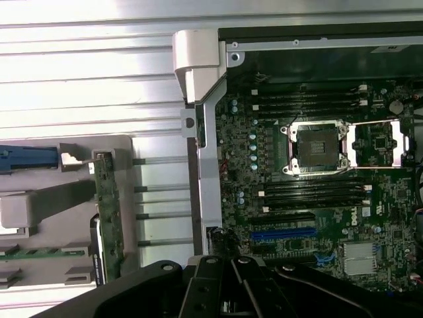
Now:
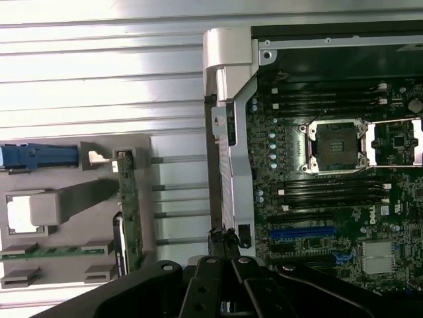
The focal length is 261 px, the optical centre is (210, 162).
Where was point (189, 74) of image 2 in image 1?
[170, 75]
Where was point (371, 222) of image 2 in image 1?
[353, 223]
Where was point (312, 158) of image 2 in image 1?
[293, 159]
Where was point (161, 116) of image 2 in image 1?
[144, 118]
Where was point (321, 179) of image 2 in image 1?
[302, 180]
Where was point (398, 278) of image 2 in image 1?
[379, 279]
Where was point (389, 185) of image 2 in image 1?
[370, 187]
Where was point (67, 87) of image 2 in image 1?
[49, 89]
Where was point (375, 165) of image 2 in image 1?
[355, 166]
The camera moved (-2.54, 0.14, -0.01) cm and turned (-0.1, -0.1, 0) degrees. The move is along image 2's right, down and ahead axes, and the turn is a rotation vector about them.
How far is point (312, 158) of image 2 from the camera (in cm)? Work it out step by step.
In image 1: (293, 159)
Lens distortion: small
With the camera's turn undone = (293, 159) rotated by (0.1, 0.1, 0) degrees = (294, 159)
Parallax in x = 294 − 312 = -18 px
Pixels from centre = 294 − 210 = 84 px
Depth = (focal length × move right − pixels from centre × move ahead) / parallax = (261 × (-2.54) − 84 × (-0.01)) / (-18) = (-662.94 − (-0.84)) / (-18) = -662.1 / (-18) = 36.8 cm
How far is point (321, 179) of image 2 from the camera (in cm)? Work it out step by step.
In image 1: (302, 180)
Lens distortion: small
With the camera's turn undone = (302, 180) rotated by (0.1, 0.1, 0) degrees = (303, 180)
Parallax in x = 303 − 321 = -18 px
Pixels from centre = 303 − 210 = 93 px
Depth = (focal length × move right − pixels from centre × move ahead) / parallax = (261 × (-2.54) − 93 × (-0.01)) / (-18) = (-662.94 − (-0.93)) / (-18) = -662.01 / (-18) = 36.8 cm
